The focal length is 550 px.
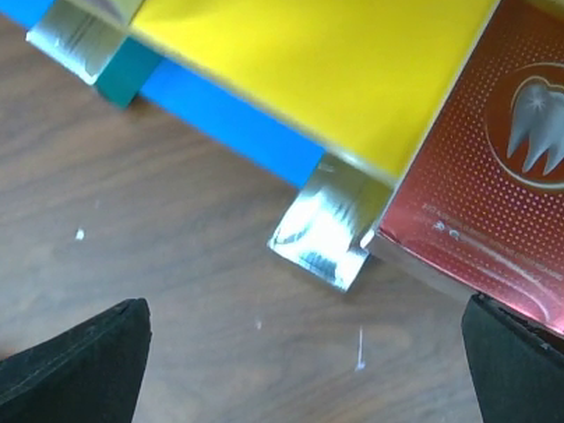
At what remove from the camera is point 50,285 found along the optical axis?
334 mm

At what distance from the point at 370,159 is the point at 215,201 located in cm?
16.5

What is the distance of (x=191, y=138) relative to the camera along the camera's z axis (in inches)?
13.43

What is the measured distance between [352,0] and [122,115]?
0.648 ft

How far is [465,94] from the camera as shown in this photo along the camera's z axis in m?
0.15

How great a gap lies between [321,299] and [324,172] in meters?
0.08

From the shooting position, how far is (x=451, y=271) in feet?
0.45

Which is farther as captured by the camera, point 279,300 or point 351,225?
point 279,300

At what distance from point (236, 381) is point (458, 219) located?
21.5 cm

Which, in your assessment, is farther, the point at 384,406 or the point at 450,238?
the point at 384,406

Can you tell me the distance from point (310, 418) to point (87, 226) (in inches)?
6.91

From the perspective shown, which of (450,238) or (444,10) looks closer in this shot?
(450,238)

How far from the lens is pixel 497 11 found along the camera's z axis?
0.15 m

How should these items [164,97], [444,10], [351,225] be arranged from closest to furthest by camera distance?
[444,10] < [351,225] < [164,97]

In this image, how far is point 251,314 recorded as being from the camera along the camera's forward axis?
0.32 m

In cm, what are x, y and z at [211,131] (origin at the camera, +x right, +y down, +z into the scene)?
(-4.2, -4.7, 33.2)

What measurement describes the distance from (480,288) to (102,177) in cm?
26.4

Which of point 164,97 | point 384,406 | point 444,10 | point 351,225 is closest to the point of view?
point 444,10

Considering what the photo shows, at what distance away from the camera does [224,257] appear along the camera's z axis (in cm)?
32.8

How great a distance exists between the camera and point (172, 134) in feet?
1.12

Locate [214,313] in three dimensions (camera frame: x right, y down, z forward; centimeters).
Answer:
(-4.0, 6.0, 32.4)

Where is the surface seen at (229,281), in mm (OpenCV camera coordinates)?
(-31, 42, 326)

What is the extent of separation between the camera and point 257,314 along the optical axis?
0.32m
